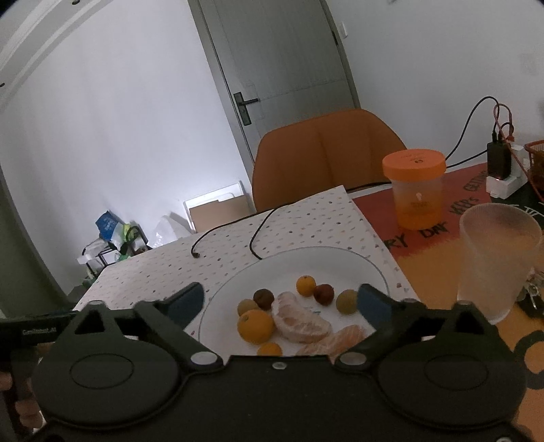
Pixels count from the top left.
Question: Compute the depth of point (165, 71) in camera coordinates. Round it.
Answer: It's 137 centimetres away.

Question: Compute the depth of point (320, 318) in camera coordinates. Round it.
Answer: It's 26 centimetres away.

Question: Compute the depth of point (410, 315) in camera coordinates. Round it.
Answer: It's 8 centimetres away.

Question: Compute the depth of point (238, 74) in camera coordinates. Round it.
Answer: It's 142 centimetres away.

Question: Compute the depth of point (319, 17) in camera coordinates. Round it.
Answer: It's 126 centimetres away.

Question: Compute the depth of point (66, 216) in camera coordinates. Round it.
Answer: It's 174 centimetres away.

